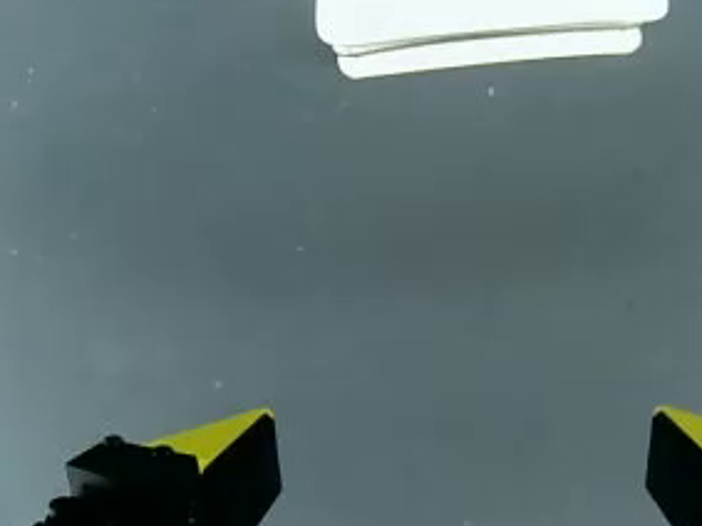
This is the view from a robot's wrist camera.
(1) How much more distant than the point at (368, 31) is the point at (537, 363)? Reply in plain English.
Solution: About 0.058 m.
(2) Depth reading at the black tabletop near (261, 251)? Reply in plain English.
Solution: Roughly 0.350 m.
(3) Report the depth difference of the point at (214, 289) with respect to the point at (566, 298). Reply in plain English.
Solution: 0.050 m behind.
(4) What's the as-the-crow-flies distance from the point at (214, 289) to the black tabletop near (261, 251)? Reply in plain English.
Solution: About 0.045 m, straight-line.
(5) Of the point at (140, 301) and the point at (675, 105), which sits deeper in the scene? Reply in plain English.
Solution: I'd go with the point at (140, 301).
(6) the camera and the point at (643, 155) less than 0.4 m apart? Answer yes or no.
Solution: yes
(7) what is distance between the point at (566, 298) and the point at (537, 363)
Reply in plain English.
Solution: Around 0.046 m.
